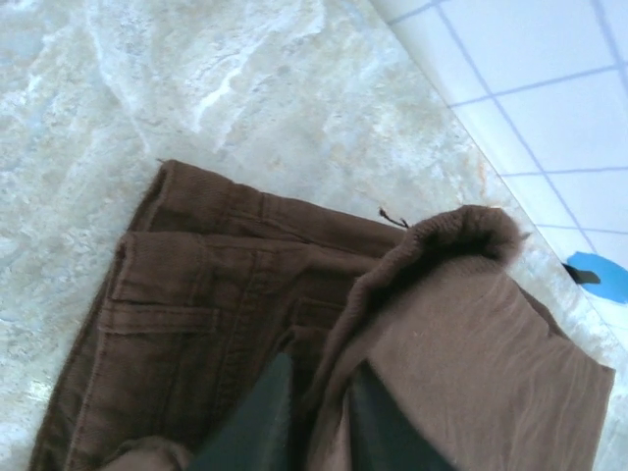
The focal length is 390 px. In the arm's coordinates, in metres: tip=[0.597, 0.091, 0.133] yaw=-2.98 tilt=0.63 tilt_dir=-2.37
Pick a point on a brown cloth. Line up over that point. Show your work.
Brown cloth: pixel (230, 275)
Spot straight below the gripper: (208, 285)
Offset right in the picture ≈ 0.012 m
Offset up in the picture ≈ 0.003 m
Picture right, in the arm's axes = (cos(yaw), sin(yaw)) = (cos(-2.98), sin(-2.98)) = (-0.987, -0.161)
Picture up, in the arm's axes = (-sin(yaw), cos(yaw)) = (0.161, -0.987)
Move = offset right × picture right + offset up × picture up = 0.012 × (-0.987, -0.161) + 0.003 × (0.161, -0.987) = (-0.011, -0.005) m
Goal = tip + move = (0.597, 0.091) + (-0.011, -0.005) = (0.586, 0.086) m
Length of the move = √((-0.011)² + (-0.005)²) = 0.012 m
Lined up already (within 0.02 m)? 0.012 < 0.02, so yes
